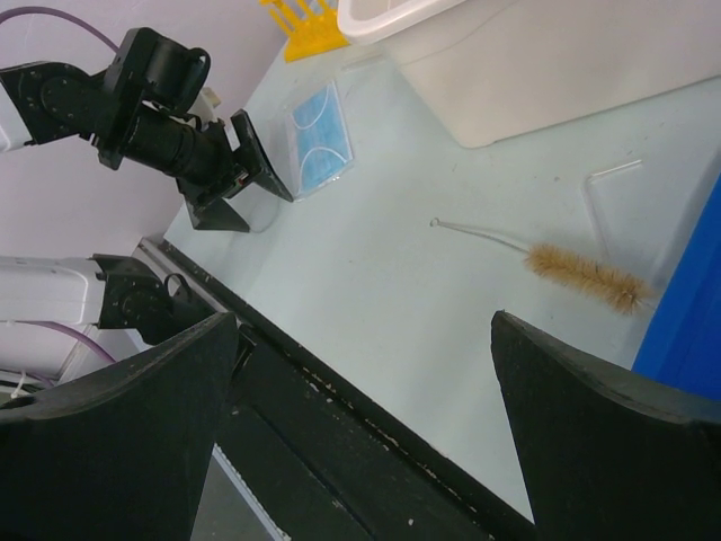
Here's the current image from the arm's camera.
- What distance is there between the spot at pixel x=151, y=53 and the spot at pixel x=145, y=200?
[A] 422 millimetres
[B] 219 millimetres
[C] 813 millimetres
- A
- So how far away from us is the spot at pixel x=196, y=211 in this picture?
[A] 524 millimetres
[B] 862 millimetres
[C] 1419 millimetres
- A
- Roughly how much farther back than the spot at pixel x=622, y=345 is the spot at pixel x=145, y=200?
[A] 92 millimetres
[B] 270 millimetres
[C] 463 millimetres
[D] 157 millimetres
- C
